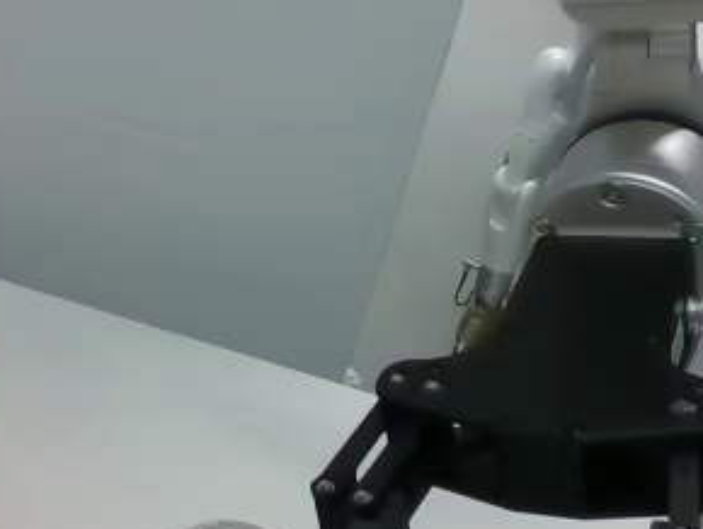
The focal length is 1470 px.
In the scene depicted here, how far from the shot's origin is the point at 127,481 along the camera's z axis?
2.038 ft

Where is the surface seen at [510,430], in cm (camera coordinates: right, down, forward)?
(4.5, 4.7, 43.1)

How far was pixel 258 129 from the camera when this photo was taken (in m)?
0.899

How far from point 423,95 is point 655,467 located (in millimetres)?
516

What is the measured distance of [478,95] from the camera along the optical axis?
264.5cm

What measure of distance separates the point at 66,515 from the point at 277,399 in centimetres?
21.1

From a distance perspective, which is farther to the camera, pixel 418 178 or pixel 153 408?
pixel 418 178

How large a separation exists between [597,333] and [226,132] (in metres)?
0.473

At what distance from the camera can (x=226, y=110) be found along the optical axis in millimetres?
891

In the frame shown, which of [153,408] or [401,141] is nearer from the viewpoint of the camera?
[153,408]

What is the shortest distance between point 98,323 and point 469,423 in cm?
39.8

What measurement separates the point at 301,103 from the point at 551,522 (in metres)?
0.309

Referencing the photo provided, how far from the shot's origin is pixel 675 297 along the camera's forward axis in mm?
469

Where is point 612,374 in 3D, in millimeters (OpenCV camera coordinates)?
(75, 32, 442)

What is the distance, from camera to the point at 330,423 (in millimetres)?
757

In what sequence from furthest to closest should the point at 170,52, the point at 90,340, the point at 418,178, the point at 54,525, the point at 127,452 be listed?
the point at 418,178, the point at 170,52, the point at 90,340, the point at 127,452, the point at 54,525

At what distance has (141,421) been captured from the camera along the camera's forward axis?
2.250 feet

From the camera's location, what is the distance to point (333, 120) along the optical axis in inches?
35.70

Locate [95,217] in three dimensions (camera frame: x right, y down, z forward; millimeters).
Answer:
(-157, -29, 897)

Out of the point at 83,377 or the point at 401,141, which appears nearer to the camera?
the point at 83,377

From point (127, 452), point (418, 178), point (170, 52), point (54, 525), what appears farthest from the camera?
point (418, 178)

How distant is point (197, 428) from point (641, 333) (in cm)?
29.6

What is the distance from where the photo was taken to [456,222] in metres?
2.690
